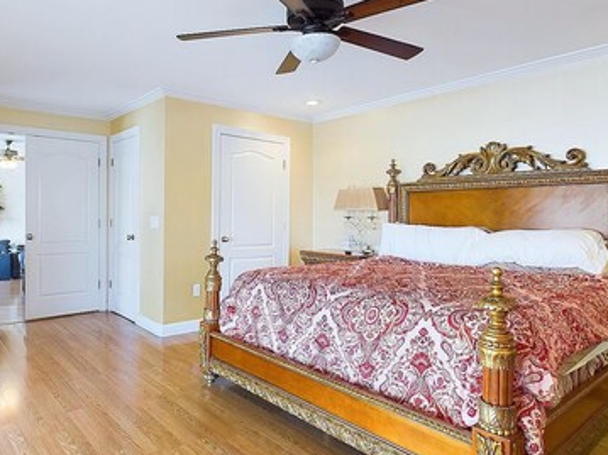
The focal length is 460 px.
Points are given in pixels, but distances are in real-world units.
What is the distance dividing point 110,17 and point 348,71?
6.36 ft

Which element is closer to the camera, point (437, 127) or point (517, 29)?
point (517, 29)

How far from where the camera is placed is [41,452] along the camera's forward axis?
7.21 feet

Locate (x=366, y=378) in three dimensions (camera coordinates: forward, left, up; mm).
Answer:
(2267, -280, -712)

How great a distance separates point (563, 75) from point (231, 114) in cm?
293

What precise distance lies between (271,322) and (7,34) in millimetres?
2563

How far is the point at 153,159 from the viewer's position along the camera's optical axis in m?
4.41

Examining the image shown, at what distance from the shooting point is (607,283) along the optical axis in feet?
9.68

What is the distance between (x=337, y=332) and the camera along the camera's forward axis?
2.42 meters

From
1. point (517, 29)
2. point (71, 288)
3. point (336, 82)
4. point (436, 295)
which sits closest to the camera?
point (436, 295)

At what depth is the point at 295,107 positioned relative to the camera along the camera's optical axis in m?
5.07

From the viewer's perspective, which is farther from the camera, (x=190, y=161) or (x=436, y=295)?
(x=190, y=161)

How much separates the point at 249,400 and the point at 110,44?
260 cm

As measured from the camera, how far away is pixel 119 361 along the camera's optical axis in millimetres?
3584

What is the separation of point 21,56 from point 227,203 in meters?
2.29

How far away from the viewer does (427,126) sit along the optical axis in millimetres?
4573

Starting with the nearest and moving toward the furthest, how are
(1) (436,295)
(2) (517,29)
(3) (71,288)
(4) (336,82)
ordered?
(1) (436,295)
(2) (517,29)
(4) (336,82)
(3) (71,288)

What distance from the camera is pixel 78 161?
500cm

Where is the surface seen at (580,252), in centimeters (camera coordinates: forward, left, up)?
(328, -178, -16)

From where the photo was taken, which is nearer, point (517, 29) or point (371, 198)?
point (517, 29)

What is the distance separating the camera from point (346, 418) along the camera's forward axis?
2.28 meters

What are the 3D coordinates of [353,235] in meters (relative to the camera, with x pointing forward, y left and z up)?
(5.31, -0.51, -0.09)

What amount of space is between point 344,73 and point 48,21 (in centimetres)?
227
